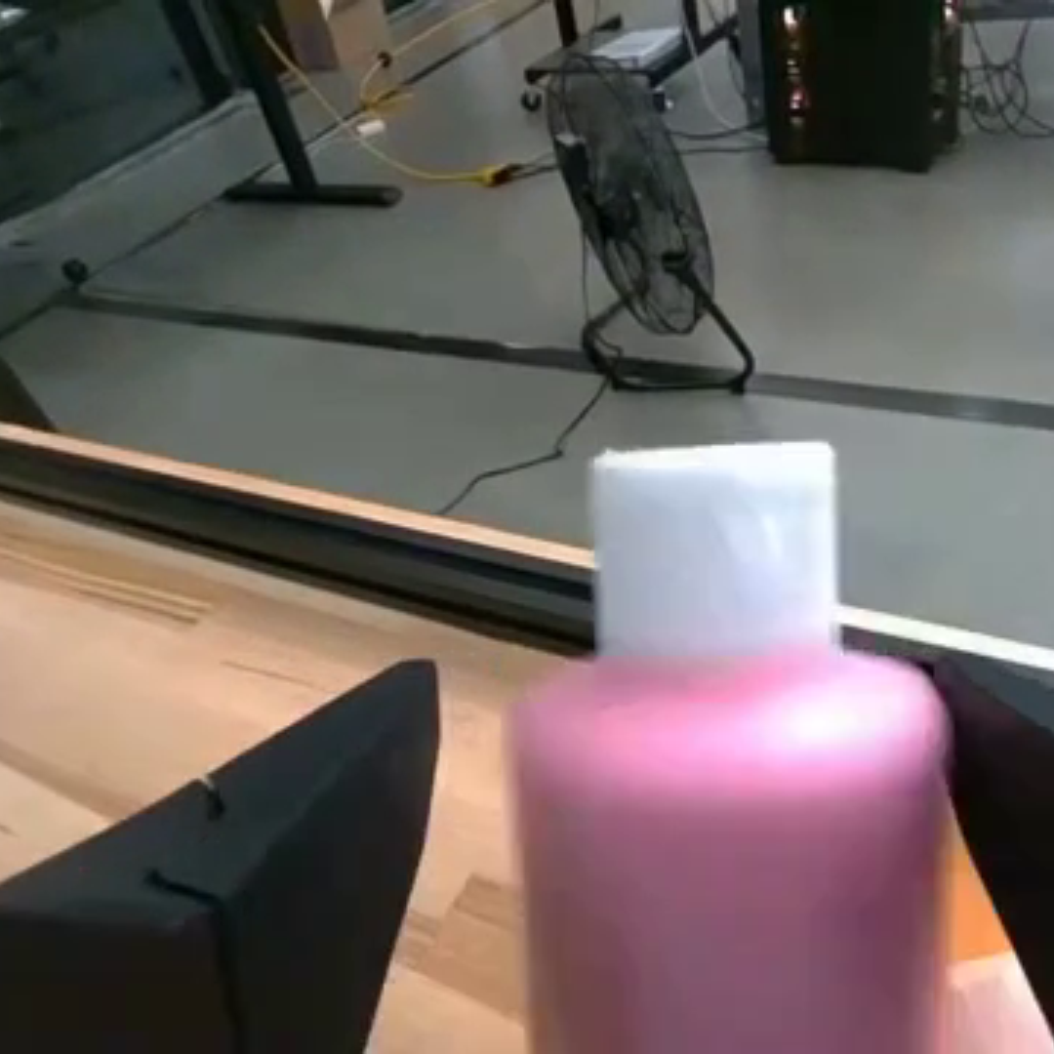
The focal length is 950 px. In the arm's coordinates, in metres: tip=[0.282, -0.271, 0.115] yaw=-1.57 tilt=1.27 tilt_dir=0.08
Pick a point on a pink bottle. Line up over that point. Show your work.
Pink bottle: pixel (727, 765)
Spot straight below the gripper: (705, 685)
Gap right in the picture ≈ 0.003 m
Gap up in the picture ≈ -0.024 m
Picture right, in the arm's axes = (cos(yaw), sin(yaw)) = (cos(-1.57), sin(-1.57)) = (0.001, -1.000)
Picture up, in the arm's axes = (-sin(yaw), cos(yaw)) = (1.000, 0.001)
Move = gap right × picture right + gap up × picture up = 0.003 × (0.001, -1.000) + (-0.024) × (1.000, 0.001) = (-0.024, -0.003) m
Target = tip + move = (0.282, -0.271) + (-0.024, -0.003) = (0.258, -0.274) m
Distance to move = √((-0.024)² + (-0.003)²) = 0.024 m
Lined up before the move (within 0.02 m)? 0.024 ≥ 0.02, so no
